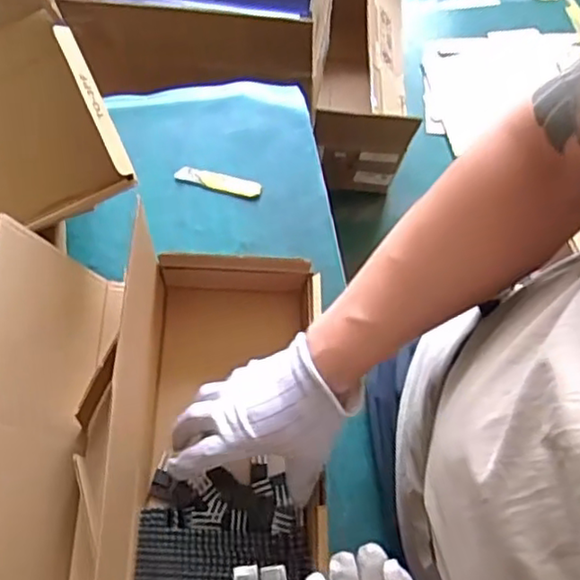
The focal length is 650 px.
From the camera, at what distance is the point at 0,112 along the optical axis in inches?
26.30

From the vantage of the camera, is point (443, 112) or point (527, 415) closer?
point (527, 415)

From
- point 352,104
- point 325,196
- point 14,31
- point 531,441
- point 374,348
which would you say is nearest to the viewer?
point 531,441

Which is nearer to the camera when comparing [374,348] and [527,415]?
[527,415]

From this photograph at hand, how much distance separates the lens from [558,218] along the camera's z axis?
17.70 inches

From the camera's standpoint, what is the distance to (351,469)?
2.242 feet

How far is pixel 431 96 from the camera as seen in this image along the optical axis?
1.829 meters

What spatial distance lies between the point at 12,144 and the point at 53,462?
1.245 ft

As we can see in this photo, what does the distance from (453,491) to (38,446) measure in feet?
1.063

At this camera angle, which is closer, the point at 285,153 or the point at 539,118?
the point at 539,118

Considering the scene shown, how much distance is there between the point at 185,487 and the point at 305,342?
17.9cm

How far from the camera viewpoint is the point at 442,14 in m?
2.008

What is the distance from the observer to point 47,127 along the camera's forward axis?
2.413 ft

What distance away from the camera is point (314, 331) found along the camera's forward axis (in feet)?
1.710

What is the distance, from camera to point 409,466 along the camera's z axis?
0.539 metres

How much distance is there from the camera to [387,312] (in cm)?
48.6

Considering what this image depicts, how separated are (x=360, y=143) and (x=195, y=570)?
3.578ft

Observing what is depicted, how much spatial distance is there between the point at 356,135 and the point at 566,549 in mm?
1166

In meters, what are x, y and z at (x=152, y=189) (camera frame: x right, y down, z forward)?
(-0.168, -0.122, 0.769)

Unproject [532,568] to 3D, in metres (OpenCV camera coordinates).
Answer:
(0.117, 0.136, 0.347)

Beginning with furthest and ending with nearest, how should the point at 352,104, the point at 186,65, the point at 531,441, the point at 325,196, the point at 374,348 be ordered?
1. the point at 352,104
2. the point at 186,65
3. the point at 325,196
4. the point at 374,348
5. the point at 531,441

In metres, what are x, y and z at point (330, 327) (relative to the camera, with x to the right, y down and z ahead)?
(0.030, 0.027, 0.503)

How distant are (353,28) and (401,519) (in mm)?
1486
